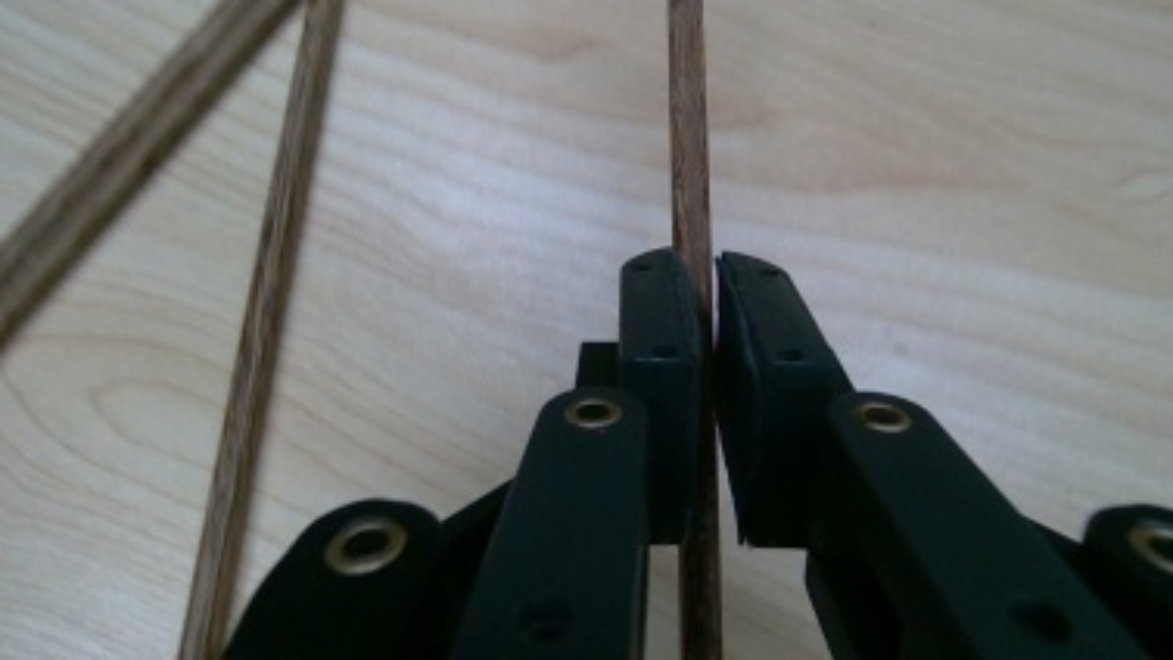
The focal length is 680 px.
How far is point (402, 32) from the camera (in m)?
0.177
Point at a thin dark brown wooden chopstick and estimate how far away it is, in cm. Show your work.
Location: (42, 247)
Edge pixels: (128, 104), (175, 145)
Apparent size = √((175 − 128)² + (145 − 104)²) = 62 px
Actual size ≈ 1.4 cm
Depth = focal length × actual size / apparent size = 680 × 1.4 / 62 = 15.4 cm
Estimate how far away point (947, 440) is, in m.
0.067
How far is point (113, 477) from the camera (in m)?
0.128
